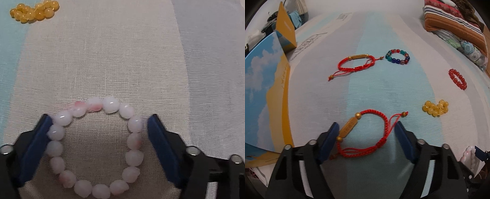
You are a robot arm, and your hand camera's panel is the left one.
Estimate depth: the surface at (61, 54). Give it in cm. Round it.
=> roughly 13cm
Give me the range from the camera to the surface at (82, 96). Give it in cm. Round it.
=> roughly 12cm
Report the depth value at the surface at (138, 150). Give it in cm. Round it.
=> roughly 11cm
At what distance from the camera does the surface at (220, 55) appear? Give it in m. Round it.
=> roughly 0.15m
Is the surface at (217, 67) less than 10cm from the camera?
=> nope
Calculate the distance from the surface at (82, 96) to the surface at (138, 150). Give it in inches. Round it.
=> roughly 2in
